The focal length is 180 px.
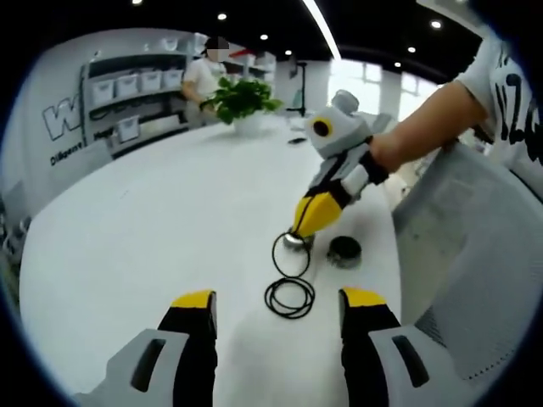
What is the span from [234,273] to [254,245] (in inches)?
1.99

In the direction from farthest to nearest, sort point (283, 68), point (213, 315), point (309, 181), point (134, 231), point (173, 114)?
point (283, 68), point (173, 114), point (309, 181), point (134, 231), point (213, 315)

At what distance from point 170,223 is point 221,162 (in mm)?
289

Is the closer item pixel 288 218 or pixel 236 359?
pixel 236 359

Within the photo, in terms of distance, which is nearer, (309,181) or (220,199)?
(220,199)

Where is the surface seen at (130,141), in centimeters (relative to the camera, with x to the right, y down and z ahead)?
(-177.8, -81.2, 155.4)

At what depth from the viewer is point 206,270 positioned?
19.4cm

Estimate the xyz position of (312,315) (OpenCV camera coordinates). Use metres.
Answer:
(0.036, 0.105, 0.151)

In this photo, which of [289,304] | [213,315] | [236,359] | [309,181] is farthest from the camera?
[309,181]

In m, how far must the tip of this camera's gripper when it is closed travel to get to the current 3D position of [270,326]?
0.059

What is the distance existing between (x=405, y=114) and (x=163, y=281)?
5.474 m

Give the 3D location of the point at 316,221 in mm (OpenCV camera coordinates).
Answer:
(40, 14, 171)

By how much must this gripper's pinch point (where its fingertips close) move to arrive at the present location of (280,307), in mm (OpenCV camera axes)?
(1, 40, 44)

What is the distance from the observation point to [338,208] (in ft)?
0.571

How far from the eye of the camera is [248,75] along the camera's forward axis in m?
2.955

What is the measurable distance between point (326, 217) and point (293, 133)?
2.695ft

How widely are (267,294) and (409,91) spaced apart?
18.254ft

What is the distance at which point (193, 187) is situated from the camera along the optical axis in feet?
1.201

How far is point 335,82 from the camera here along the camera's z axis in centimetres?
382.7

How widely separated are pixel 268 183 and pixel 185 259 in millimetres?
237

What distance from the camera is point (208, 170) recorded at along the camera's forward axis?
1.476 feet

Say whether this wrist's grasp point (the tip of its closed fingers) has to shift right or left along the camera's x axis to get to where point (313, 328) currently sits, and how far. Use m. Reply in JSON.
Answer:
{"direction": "right", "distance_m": 0.032}

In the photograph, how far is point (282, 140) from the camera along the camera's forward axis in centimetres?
75.0

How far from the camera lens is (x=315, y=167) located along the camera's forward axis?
474 mm

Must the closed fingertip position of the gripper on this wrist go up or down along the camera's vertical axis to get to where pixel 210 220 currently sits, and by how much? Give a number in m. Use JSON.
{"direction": "up", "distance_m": 0.039}

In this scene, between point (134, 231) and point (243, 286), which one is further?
point (134, 231)

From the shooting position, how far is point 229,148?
631mm
